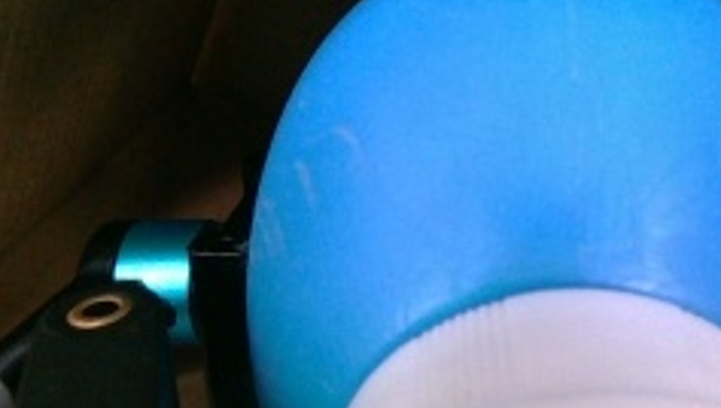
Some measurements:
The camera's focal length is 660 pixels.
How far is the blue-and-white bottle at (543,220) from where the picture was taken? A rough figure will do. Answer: 7 cm.
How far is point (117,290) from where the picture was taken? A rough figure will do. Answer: 9 cm.
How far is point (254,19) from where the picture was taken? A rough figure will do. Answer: 21 cm.
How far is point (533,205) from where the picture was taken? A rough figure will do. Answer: 7 cm.
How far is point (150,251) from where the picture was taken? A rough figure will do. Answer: 10 cm.
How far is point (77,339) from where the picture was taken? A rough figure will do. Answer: 8 cm.
